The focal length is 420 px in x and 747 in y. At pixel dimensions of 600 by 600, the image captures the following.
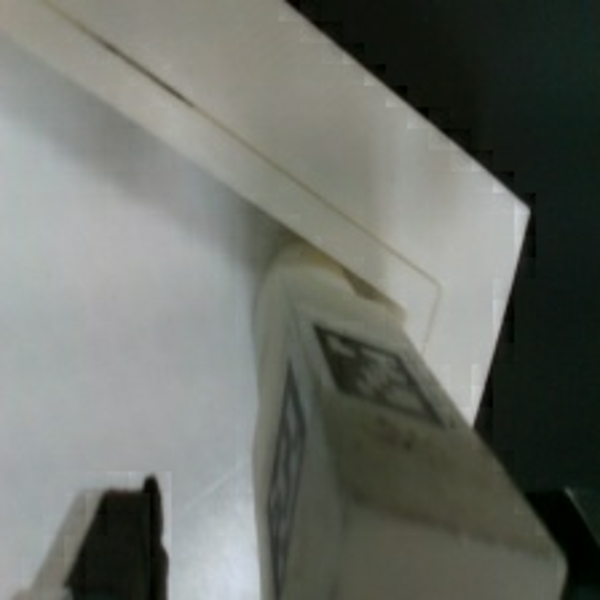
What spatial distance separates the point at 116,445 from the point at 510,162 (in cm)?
13.9

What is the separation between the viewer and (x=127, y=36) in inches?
3.65

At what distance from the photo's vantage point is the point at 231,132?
0.100m

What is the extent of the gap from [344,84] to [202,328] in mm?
62

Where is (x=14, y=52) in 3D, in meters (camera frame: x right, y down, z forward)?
(-0.077, -0.036, 0.113)

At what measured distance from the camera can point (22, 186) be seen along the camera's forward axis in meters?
0.118

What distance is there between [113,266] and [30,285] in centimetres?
2.3

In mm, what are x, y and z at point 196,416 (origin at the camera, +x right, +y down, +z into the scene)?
(-35, 22, 137)

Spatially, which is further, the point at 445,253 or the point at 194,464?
the point at 194,464

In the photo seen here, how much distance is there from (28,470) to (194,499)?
0.165 ft

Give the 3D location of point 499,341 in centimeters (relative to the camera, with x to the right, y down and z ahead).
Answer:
(7.1, 0.9, 15.4)

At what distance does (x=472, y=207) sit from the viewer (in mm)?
115

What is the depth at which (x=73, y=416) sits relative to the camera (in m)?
0.131

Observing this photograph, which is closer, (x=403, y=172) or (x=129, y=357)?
(x=403, y=172)

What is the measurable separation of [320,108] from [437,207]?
36 mm

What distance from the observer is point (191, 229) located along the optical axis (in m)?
0.128

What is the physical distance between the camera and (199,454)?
14.0cm

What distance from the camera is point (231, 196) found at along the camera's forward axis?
0.128 meters

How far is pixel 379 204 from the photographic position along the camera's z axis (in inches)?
4.31

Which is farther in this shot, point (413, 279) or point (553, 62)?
point (553, 62)

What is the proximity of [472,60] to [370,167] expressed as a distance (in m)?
0.053
